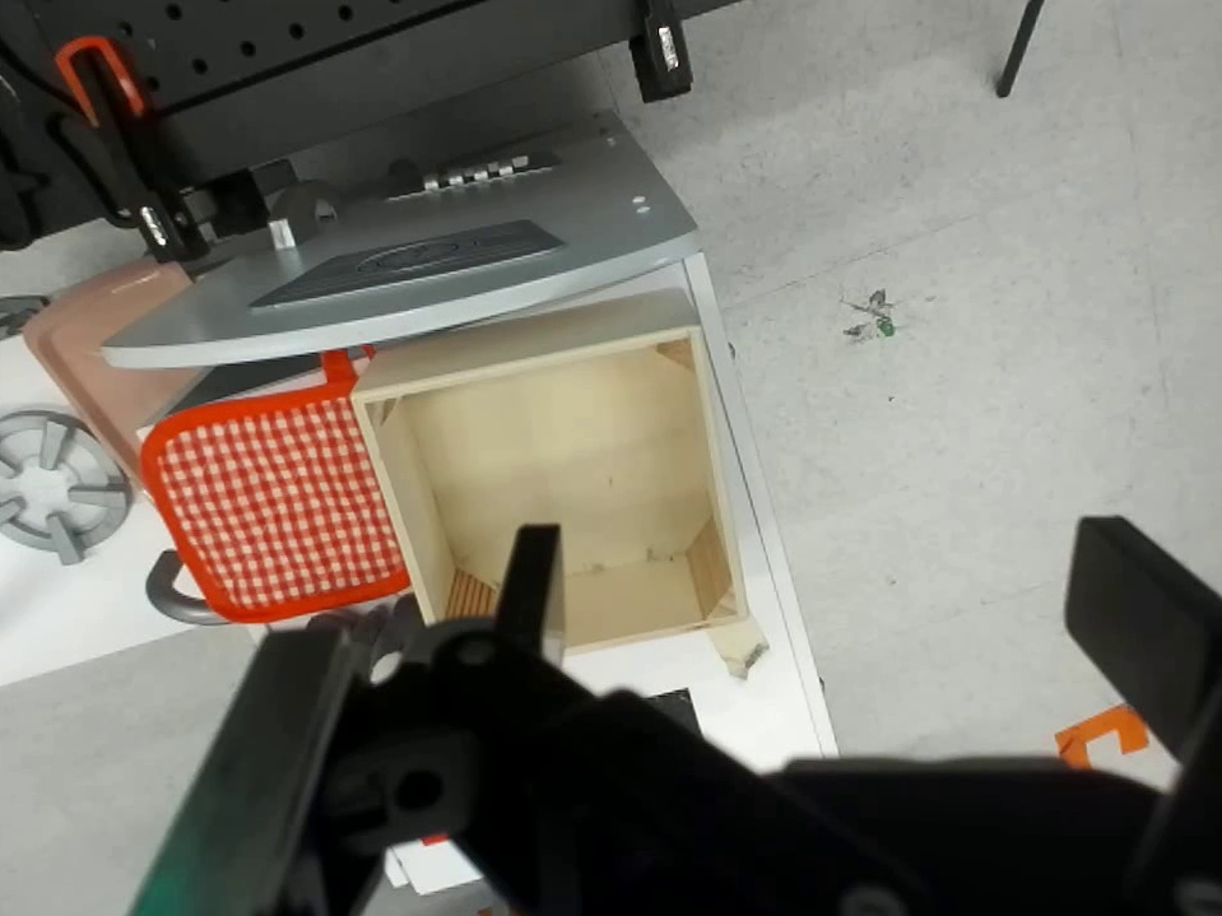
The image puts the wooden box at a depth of 41.0 centimetres.
